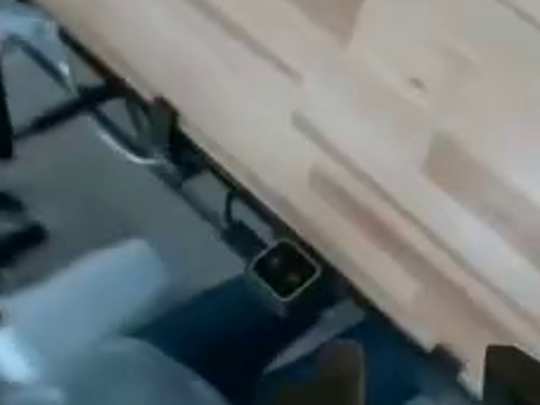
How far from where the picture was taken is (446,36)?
16.06 inches

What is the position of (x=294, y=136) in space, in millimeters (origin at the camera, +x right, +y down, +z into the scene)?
(19, -46, 552)

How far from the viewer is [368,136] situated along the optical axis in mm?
494

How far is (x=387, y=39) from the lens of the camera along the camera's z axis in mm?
439

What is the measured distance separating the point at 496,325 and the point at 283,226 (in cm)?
19.6

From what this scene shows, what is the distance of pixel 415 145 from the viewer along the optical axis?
0.466 metres

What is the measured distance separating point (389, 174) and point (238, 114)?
0.145m

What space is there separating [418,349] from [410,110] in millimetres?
209

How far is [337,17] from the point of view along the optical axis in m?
0.460

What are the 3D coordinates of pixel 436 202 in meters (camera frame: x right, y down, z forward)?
(0.105, 0.000, 0.478)

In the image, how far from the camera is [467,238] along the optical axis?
474mm

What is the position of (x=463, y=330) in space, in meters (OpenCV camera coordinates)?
(0.136, 0.090, 0.525)

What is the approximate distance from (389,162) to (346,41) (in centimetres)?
8.1

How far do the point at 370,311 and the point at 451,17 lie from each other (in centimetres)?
27.5

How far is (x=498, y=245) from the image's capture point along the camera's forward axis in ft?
1.502

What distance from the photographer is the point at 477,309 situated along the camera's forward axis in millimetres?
501

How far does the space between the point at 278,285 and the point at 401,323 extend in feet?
0.320

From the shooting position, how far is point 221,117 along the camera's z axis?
1.999 ft
